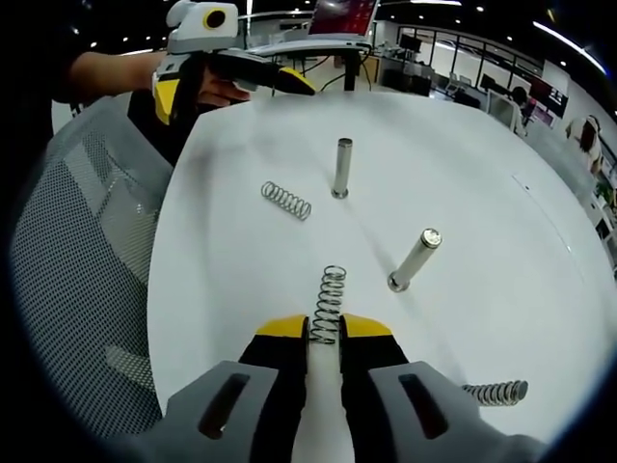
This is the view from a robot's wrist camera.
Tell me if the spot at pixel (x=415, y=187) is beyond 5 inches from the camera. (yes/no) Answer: Yes.
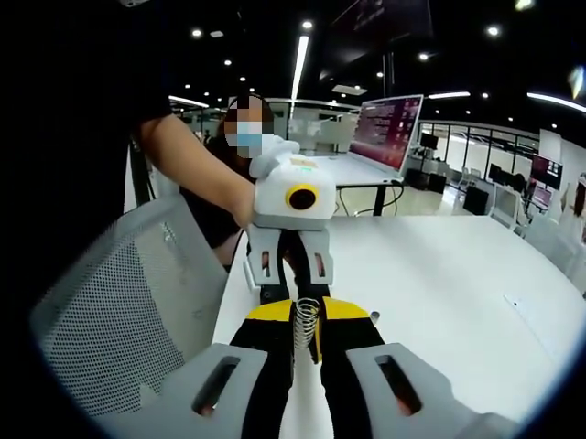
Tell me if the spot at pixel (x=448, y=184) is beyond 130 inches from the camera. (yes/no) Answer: Yes.
